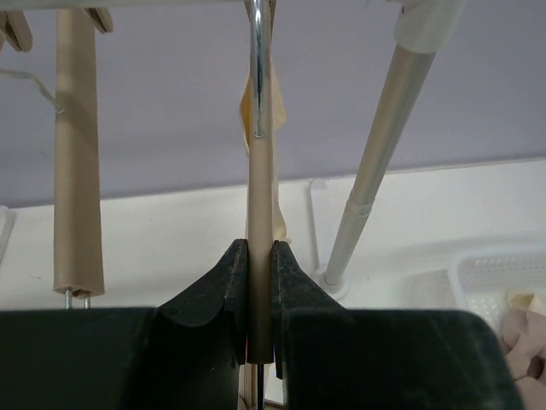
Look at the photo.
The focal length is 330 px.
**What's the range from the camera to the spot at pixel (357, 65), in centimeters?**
42.0 cm from the camera.

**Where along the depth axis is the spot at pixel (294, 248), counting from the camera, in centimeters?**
The depth is 55.1 cm.

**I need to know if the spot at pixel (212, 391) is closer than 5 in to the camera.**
yes

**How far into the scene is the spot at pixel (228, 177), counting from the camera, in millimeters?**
Somewhere near 590 mm.

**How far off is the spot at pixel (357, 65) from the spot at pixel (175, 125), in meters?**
I'd say 0.259 m.

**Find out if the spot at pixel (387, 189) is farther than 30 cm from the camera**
yes

